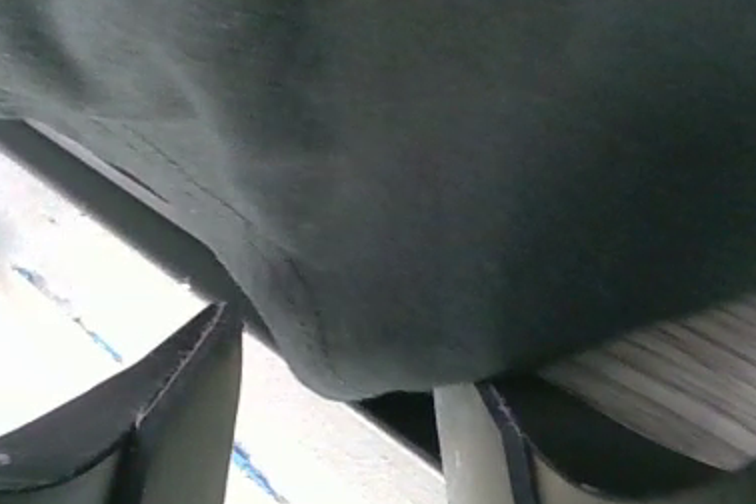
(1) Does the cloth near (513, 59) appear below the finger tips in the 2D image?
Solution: no
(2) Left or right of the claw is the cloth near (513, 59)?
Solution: right
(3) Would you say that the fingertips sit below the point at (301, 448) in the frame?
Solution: no
